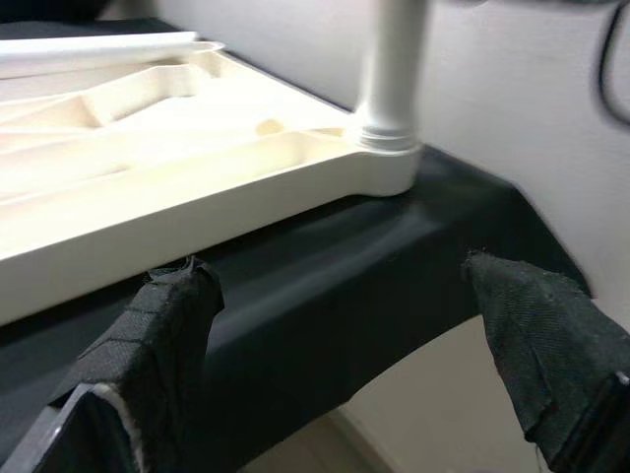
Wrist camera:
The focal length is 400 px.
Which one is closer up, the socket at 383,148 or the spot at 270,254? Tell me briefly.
The spot at 270,254 sits closer.
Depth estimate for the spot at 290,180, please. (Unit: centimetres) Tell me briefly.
Estimated at 25.0 cm.
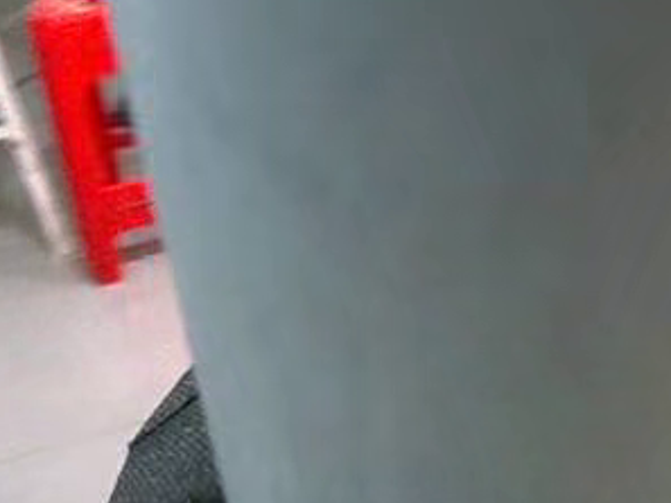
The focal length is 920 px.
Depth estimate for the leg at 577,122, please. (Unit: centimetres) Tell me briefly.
Estimated at 4.1 cm.
